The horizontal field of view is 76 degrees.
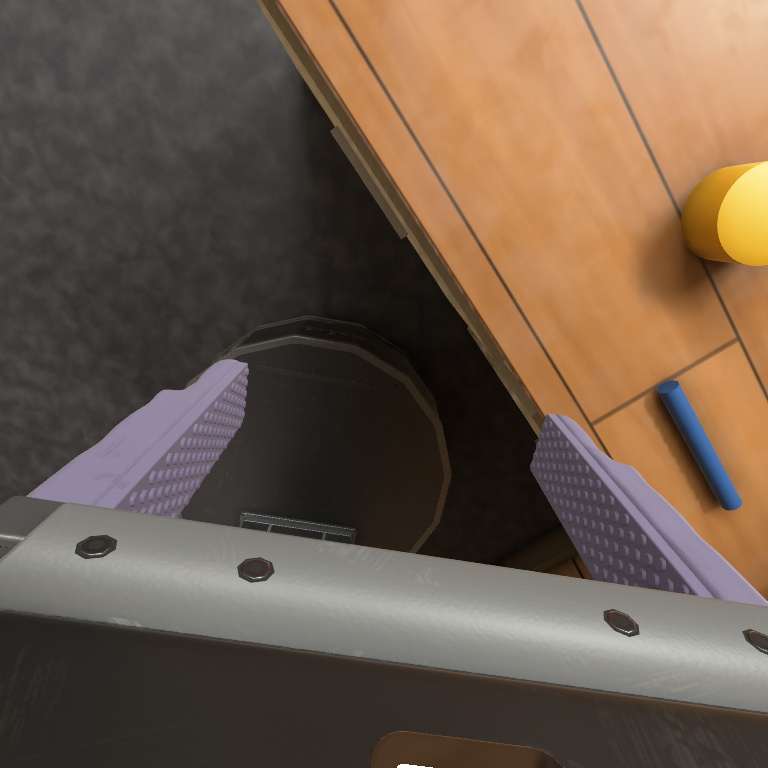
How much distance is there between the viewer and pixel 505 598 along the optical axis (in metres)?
0.069

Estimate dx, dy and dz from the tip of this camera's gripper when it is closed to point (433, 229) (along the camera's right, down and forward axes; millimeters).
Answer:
(35, -135, 204)

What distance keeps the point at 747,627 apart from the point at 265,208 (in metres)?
1.128

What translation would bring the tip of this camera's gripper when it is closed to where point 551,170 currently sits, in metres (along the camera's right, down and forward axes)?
(0.124, -0.175, 0.190)

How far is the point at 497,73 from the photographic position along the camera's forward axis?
0.355 m

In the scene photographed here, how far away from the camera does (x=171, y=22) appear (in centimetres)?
96.3

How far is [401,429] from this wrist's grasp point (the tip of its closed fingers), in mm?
787

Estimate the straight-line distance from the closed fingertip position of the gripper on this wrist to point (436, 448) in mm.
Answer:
811

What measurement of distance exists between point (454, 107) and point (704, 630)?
37.7 cm

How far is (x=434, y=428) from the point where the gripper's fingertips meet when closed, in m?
0.792

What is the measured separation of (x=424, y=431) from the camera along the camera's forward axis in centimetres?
97.0

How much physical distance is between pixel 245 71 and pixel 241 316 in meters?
0.499

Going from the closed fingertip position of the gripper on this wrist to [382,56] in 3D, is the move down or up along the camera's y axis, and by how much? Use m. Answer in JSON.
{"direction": "up", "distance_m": 0.246}

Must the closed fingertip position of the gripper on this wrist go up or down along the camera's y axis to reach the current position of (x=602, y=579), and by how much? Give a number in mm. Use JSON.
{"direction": "down", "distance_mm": 38}

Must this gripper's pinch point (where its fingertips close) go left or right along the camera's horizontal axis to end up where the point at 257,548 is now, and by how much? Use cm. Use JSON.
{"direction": "left", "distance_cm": 2.2}

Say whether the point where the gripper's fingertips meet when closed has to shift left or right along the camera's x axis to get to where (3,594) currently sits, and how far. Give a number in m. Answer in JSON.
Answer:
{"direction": "left", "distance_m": 0.046}

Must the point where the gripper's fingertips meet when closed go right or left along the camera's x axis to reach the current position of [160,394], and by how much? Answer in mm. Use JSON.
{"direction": "left", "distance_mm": 66}

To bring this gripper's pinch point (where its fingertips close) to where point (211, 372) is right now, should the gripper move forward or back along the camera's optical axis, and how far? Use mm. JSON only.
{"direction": "back", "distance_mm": 24}

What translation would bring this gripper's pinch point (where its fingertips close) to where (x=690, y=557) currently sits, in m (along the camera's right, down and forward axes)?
(0.062, 0.025, -0.079)

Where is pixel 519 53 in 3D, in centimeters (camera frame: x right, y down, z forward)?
(9.6, -23.5, 35.1)
